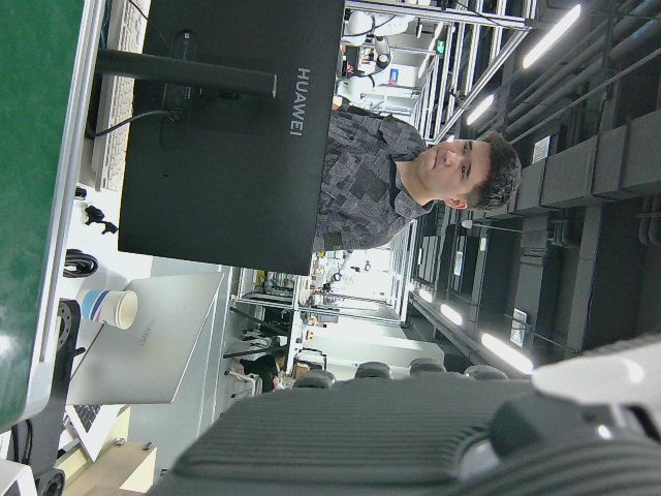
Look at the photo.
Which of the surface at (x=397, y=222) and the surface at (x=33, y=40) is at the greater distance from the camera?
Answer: The surface at (x=397, y=222)
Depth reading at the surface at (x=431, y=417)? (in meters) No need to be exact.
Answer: 0.09 m
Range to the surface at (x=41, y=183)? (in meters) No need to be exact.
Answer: 0.31 m
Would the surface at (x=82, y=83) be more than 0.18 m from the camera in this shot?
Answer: Yes
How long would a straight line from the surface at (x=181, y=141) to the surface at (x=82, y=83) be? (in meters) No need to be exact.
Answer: 0.45 m
